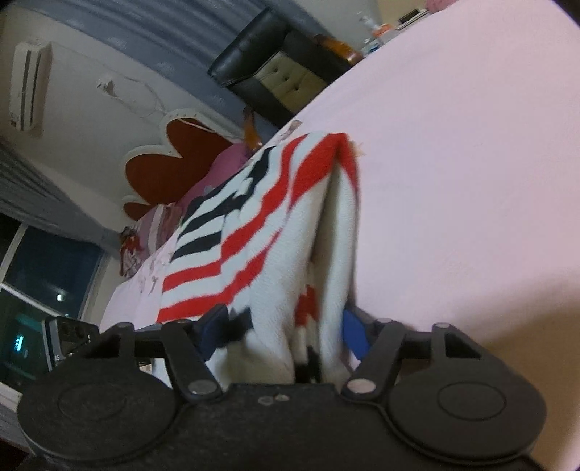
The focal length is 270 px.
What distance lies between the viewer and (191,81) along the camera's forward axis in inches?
47.35

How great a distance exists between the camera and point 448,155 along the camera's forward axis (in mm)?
140

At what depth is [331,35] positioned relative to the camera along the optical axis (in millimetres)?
955

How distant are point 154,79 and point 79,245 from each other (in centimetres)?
161.7

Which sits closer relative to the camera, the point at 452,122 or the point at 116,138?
the point at 452,122

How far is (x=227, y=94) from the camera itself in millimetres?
1283

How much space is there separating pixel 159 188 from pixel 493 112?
2.156m

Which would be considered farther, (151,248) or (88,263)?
(88,263)

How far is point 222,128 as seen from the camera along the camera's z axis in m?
1.536

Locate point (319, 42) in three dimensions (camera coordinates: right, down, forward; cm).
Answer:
(14.8, -89.1, 91.6)

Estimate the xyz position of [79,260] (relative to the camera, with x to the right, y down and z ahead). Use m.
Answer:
(-1.843, 0.119, 1.906)

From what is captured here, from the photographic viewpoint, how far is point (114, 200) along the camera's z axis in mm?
2130

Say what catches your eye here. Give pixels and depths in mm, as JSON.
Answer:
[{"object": "sheet", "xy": [454, 163], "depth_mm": 135}]

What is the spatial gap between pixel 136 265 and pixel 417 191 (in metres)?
1.975

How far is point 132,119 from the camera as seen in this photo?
1.487 m

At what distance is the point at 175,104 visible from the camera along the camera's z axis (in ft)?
4.638
